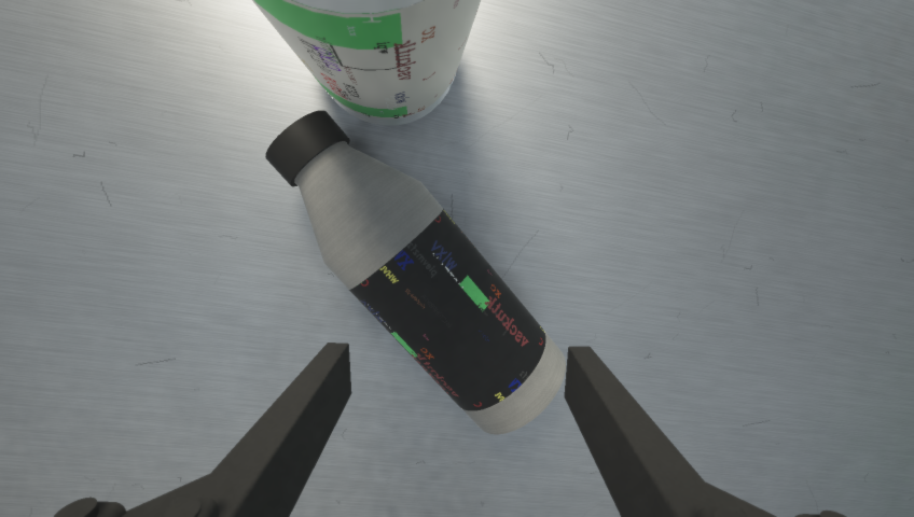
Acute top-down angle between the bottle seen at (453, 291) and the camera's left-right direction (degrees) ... 50
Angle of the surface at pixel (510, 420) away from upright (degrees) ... 70
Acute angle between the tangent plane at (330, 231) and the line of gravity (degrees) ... 51
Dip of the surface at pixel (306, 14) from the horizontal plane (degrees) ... 90
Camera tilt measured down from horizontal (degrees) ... 79
